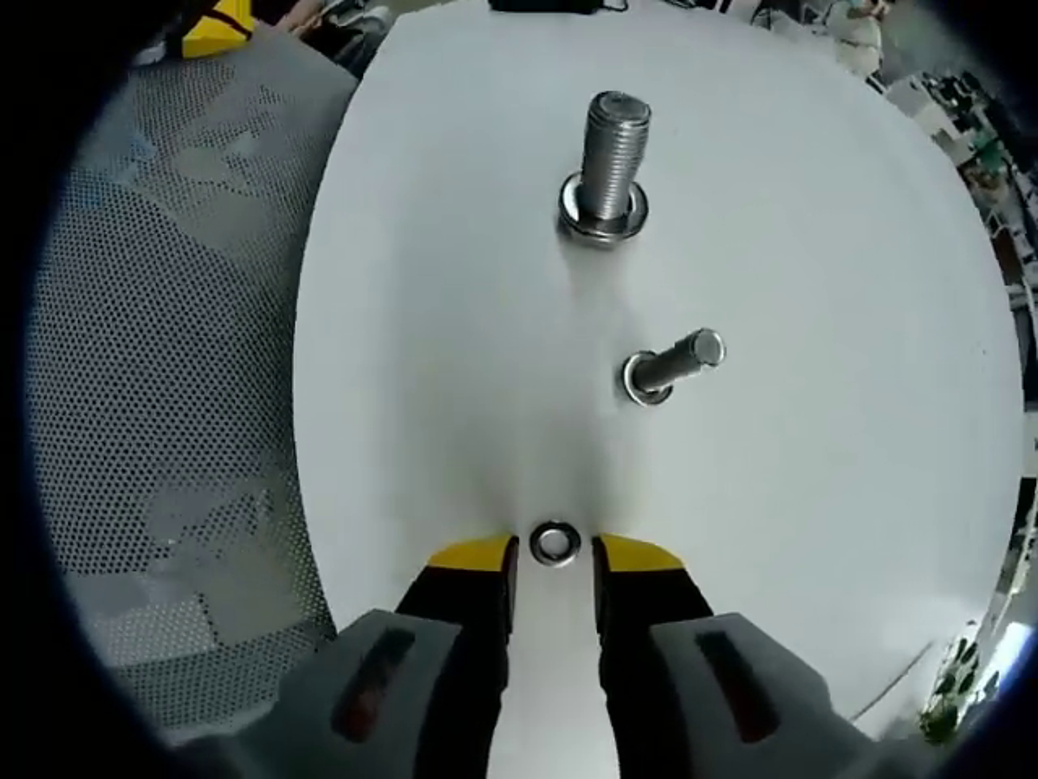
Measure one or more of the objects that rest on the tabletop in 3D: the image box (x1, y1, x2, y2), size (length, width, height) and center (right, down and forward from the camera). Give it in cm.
- silver metal bolt: [620, 328, 727, 406], [1.9, 1.5, 6.0], [4.4, -0.6, 9.7] cm
- silver metal bolt: [560, 91, 650, 247], [3.5, 3.0, 6.8], [3.1, -7.3, 10.1] cm

